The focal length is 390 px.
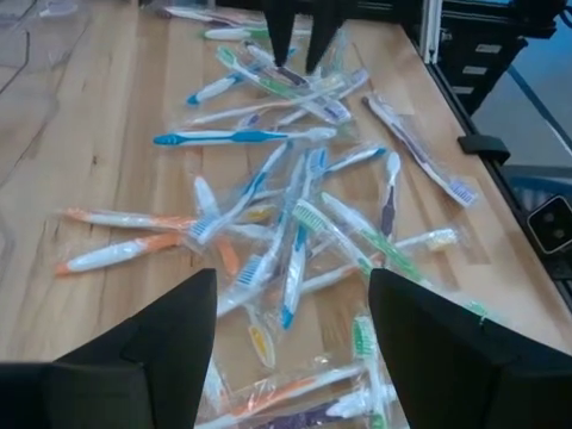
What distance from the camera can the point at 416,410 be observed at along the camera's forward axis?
0.08 metres

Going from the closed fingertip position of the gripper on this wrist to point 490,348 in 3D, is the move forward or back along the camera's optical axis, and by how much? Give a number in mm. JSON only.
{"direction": "back", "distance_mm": 45}

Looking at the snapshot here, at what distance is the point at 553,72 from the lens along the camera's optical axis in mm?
2561

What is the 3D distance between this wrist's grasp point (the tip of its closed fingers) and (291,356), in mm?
187

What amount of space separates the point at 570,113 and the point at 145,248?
8.865 feet

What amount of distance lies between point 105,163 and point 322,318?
244 mm

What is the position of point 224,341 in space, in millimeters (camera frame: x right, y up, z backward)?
(-44, -91, -273)

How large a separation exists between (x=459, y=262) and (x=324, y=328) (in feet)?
0.50

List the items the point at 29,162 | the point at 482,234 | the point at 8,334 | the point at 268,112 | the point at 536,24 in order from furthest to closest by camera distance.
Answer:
the point at 536,24 > the point at 268,112 > the point at 482,234 > the point at 29,162 > the point at 8,334

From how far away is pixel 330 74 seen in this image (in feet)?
1.66

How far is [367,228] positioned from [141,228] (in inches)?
7.52

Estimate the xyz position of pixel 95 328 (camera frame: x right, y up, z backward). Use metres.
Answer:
(-0.136, -0.081, -0.266)

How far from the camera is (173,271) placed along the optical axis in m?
0.30

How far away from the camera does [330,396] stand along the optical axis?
259 millimetres

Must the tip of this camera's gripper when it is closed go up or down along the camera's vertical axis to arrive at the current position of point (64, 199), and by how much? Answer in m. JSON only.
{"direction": "up", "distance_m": 0.033}

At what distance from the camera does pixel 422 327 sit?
0.262 feet

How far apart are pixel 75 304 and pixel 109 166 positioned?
13.9 cm

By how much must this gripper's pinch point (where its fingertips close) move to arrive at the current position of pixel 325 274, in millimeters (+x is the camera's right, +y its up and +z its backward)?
(27, -28, -200)

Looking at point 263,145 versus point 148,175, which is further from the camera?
point 263,145

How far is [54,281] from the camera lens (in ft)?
0.92

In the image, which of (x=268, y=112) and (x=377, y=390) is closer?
(x=377, y=390)

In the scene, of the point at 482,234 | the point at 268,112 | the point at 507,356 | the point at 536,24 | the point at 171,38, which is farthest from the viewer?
the point at 536,24

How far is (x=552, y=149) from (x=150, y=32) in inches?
85.74

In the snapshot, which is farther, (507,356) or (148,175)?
(148,175)

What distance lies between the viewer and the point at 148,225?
0.31 m

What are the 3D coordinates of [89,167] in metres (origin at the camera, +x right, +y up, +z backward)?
(-0.184, 0.044, -0.350)

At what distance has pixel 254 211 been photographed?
332 mm
